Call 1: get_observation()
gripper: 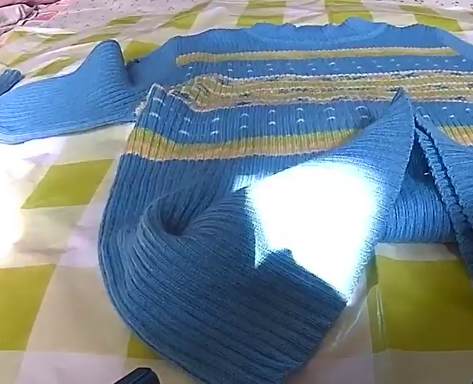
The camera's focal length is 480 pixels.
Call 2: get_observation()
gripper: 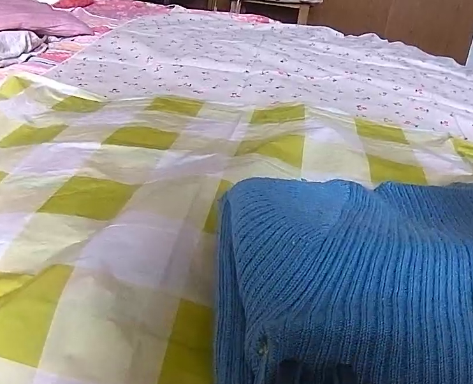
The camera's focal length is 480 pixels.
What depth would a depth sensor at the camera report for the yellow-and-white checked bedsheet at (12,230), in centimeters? 26.9 centimetres
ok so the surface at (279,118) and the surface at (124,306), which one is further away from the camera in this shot the surface at (279,118)
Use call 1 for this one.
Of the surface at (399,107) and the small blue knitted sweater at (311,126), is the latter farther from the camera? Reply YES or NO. YES
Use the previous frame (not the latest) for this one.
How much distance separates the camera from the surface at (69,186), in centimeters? 32.9 centimetres
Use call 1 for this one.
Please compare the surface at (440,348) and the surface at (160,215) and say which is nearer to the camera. the surface at (440,348)
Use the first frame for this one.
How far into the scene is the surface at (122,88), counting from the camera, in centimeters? 39.0 centimetres
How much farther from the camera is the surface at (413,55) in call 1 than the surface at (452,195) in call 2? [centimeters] 16.0 centimetres
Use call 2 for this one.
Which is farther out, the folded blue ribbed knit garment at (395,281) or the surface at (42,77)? the surface at (42,77)
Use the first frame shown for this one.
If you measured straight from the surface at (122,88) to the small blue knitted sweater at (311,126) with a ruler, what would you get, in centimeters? 16.5 centimetres
